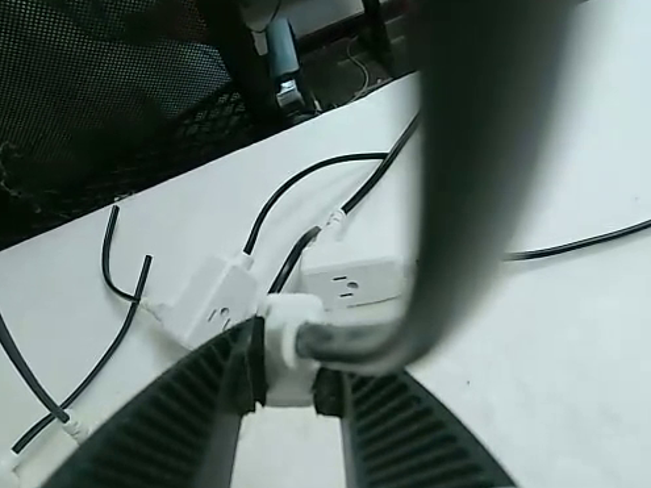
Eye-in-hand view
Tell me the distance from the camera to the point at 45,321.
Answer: 365 mm
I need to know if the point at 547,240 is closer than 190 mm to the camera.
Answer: no
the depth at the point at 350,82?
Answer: 1690 mm
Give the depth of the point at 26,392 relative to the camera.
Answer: 327 mm
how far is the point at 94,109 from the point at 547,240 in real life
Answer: 486 mm
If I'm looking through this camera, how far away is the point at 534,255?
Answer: 285 mm
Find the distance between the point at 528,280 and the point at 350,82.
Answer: 1489 mm
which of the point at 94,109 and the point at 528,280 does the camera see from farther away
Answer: the point at 94,109
